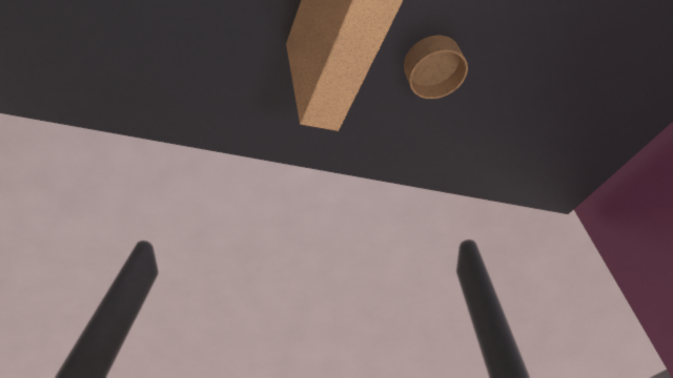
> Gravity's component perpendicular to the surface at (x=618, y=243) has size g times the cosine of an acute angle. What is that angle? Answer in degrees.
90°
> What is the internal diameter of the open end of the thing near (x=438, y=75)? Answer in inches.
2 inches
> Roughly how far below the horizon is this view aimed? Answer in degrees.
40°
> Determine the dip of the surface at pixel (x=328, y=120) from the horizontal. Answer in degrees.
0°
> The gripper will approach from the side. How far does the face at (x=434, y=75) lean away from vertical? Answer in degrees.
90°
